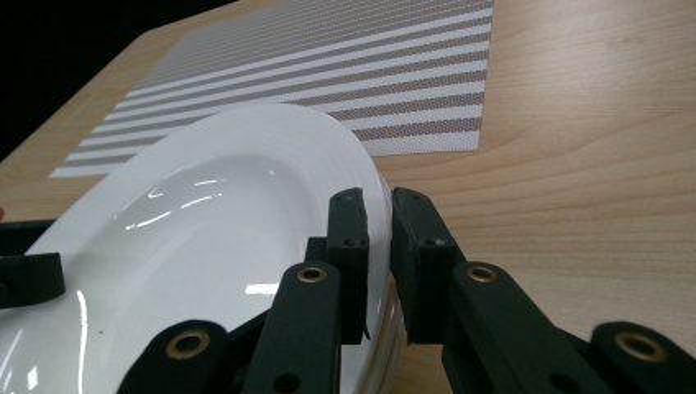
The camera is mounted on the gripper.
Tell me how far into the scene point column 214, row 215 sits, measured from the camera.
It's roughly 19.5 centimeters from the lens.

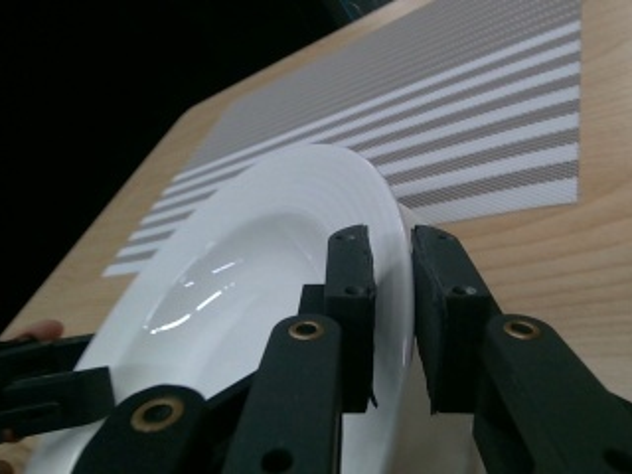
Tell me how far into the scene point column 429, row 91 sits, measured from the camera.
It's roughly 30.3 centimeters from the lens.

